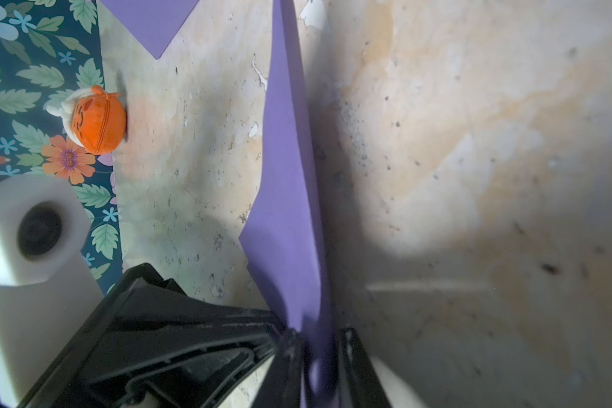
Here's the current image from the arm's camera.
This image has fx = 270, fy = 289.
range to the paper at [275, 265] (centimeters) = 11.9
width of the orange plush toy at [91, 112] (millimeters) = 98
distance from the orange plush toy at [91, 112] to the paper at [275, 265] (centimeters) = 42.0
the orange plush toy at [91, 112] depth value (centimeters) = 38.2
